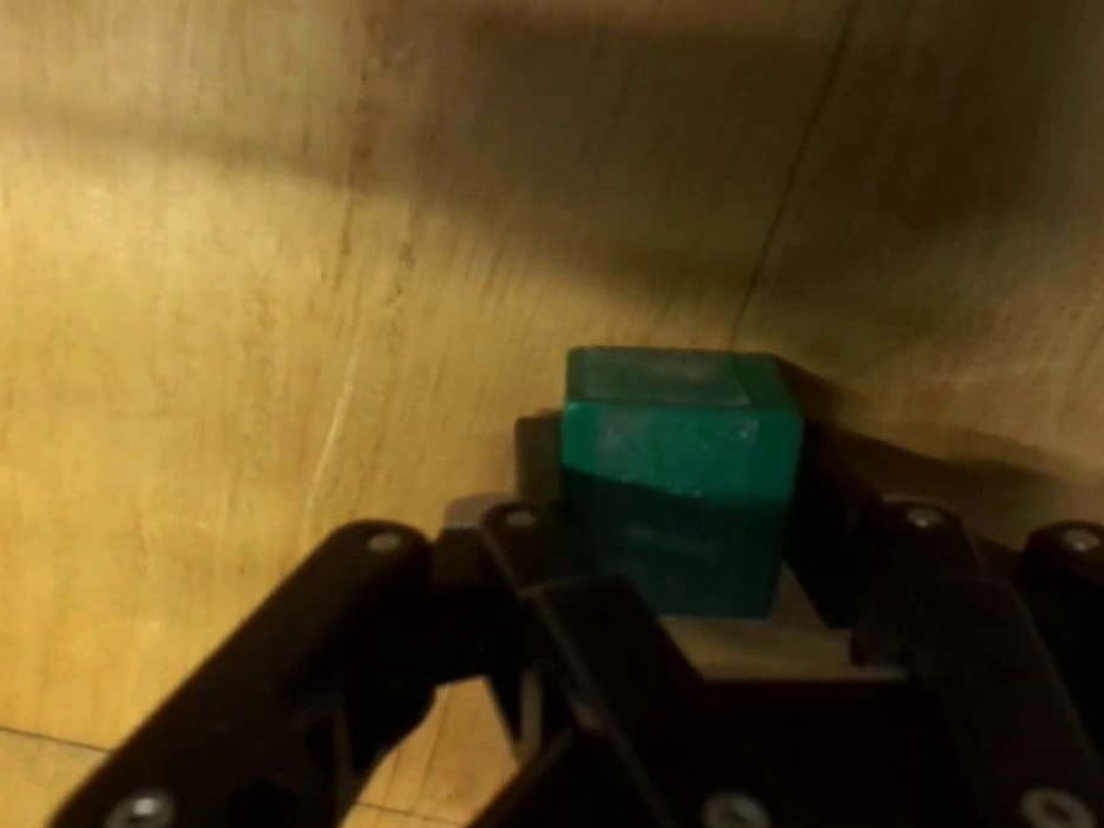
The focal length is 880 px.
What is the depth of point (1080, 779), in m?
0.073
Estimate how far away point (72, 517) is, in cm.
19.0
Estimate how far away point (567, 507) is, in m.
0.142
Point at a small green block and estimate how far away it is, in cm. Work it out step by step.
Pixel: (681, 481)
Endpoints: (672, 616), (684, 352)
Size in the image = √((684 - 672)² + (616 - 352)²) = 264 px
Physical size ≈ 4.6 cm
Depth = focal length × physical size / size in the image = 880 × 4.6 / 264 = 15.3 cm
